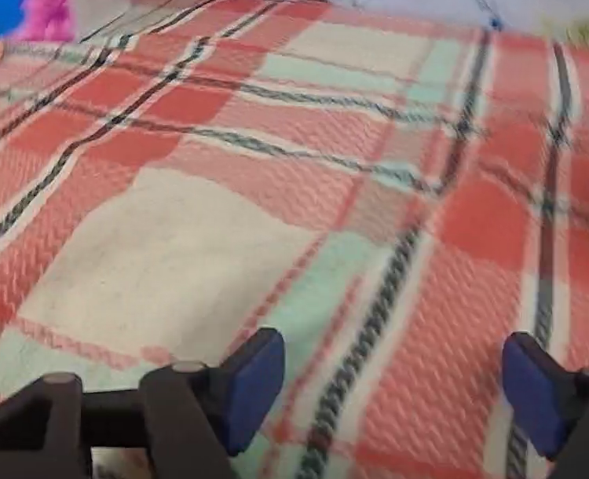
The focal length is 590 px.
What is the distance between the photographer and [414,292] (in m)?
0.172

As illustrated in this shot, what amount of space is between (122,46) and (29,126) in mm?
93

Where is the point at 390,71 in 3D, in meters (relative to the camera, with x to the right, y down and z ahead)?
(0.048, -0.086, 0.290)

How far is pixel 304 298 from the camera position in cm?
17.0

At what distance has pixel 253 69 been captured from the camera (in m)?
0.293

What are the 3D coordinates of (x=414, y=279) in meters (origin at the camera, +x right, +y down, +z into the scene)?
(0.036, 0.012, 0.175)

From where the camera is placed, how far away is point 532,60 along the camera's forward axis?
1.025 feet

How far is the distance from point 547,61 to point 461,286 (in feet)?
0.670

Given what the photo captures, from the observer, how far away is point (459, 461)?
12.8 cm

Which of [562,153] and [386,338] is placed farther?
[562,153]

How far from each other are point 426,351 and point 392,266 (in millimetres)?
33

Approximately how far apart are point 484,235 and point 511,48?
7.73 inches

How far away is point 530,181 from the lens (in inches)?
8.36

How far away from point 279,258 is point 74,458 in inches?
4.52

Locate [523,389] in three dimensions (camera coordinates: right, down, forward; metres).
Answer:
(0.045, 0.031, 0.109)

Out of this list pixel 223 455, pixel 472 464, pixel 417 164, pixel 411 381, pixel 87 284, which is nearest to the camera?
pixel 223 455

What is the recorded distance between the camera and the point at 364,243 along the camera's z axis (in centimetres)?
18.8

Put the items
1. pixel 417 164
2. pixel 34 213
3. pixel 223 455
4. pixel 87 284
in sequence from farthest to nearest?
pixel 417 164, pixel 34 213, pixel 87 284, pixel 223 455

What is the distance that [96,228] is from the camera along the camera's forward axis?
190 millimetres

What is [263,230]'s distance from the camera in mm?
192

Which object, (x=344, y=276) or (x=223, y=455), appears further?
(x=344, y=276)

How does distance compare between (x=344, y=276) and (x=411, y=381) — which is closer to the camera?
(x=411, y=381)

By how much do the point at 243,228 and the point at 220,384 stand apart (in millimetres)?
95
